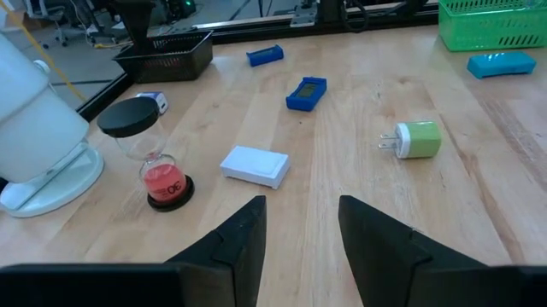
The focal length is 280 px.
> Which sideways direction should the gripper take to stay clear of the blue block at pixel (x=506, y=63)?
left
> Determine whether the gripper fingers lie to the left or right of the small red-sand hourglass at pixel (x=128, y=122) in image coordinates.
right
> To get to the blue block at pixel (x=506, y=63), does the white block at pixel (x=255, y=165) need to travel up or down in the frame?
up
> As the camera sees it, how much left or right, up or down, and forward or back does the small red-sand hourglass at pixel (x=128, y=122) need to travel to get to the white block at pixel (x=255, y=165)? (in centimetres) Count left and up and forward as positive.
(-8.7, -3.4, 6.6)
